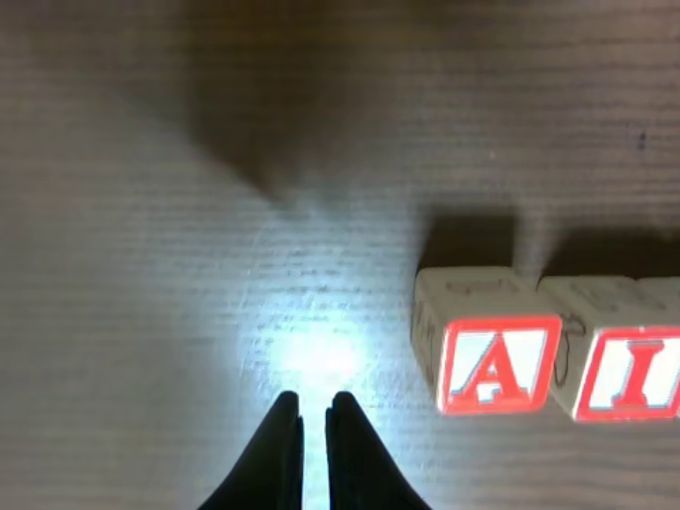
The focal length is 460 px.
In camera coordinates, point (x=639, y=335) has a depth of 119 millimeters.
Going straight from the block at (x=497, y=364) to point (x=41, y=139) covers 131 millimeters.
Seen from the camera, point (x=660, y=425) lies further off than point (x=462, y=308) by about 56 millimeters.
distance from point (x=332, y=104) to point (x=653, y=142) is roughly 89 millimeters
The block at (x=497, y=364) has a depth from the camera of 118 millimeters.
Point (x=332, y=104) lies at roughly 119 millimeters from the camera.
